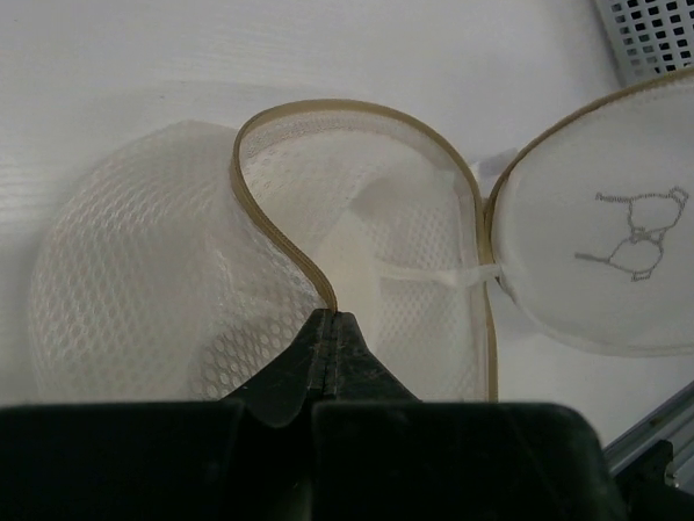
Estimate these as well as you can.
Work out how far the spot at (382, 325) is from the camera's viewpoint. Answer: roughly 248 millimeters
Work out how far the spot at (73, 380) is from the camera's viewpoint. Answer: roughly 170 millimeters
Work out how far the spot at (333, 221) is from the camera's viewpoint. Answer: roughly 231 millimeters
Work out how far the spot at (493, 305) is from the camera's viewpoint. Answer: roughly 323 millimeters
Work out how far the spot at (641, 325) is from the camera's viewpoint. Answer: roughly 228 millimeters
